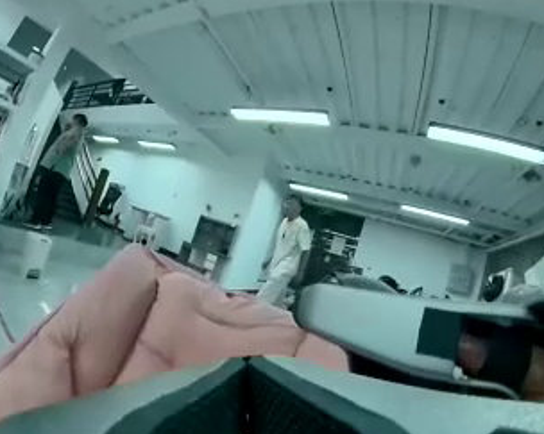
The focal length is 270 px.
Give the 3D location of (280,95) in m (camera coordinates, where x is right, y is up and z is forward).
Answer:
(0.124, 1.576, 3.355)

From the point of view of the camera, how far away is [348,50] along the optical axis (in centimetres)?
227.1

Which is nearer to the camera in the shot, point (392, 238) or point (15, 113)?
point (15, 113)

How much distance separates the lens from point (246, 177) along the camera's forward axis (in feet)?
15.381

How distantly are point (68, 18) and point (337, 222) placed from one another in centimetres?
519.5

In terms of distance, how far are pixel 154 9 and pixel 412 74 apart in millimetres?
2613

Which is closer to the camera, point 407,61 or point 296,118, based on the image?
point 407,61

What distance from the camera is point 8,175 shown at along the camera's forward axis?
1972mm

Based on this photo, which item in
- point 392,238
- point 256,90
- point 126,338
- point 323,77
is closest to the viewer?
point 126,338

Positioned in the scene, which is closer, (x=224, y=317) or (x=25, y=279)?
(x=224, y=317)

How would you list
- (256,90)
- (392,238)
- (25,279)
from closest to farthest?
(25,279) < (256,90) < (392,238)

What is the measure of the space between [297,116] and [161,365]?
111.34 inches

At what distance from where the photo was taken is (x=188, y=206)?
4.790 metres

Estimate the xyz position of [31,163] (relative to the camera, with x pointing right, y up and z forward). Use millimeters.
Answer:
(-4126, 974, 3594)

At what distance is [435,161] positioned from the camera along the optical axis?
361.3 centimetres

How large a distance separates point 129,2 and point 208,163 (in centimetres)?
295.7

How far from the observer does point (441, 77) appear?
2.161 metres

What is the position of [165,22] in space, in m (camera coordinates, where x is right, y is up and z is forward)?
(-0.982, 1.910, 2.173)

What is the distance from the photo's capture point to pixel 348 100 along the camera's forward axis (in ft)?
9.994

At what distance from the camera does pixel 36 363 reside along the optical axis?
334 mm

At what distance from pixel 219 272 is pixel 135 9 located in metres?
3.995

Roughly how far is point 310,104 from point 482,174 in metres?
2.639

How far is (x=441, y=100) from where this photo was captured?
8.071ft
